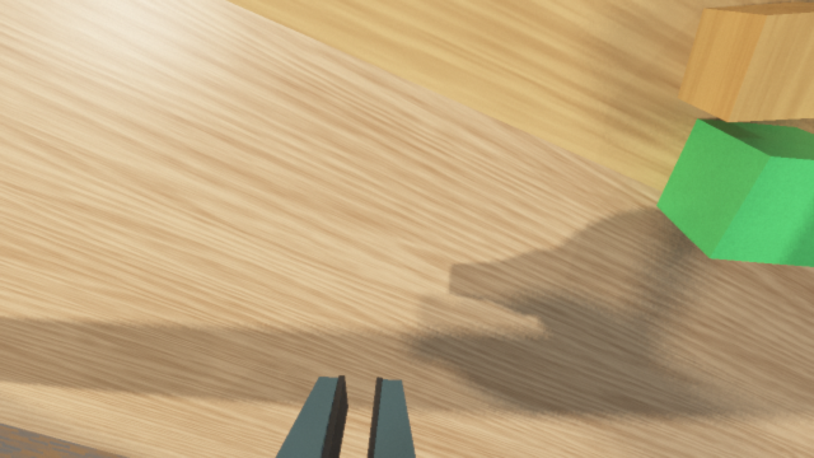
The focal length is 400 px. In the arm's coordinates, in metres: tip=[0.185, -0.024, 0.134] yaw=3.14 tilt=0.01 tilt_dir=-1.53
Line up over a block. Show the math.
Block: pixel (745, 192)
Going straight down, the gripper lands at: (379, 276)
Offset right in the picture ~ 0.112 m
Offset up in the picture ~ 0.064 m
Picture right, in the arm's axes = (cos(yaw), sin(yaw)) = (cos(3.14), sin(3.14)) = (-1.000, 0.002)
Picture up, in the arm's axes = (-sin(yaw), cos(yaw)) = (-0.002, -1.000)
Move = offset right * picture right + offset up * picture up = 0.112 * (-1.000, 0.002) + 0.064 * (-0.002, -1.000) = (-0.112, -0.064) m
Target = tip + move = (0.185, -0.024) + (-0.112, -0.064) = (0.073, -0.088) m
Distance to move = sqrt((-0.112)**2 + (-0.064)**2) = 0.129 m
Lined up to begin with (within 0.02 m)? 0.129 >= 0.02, so no
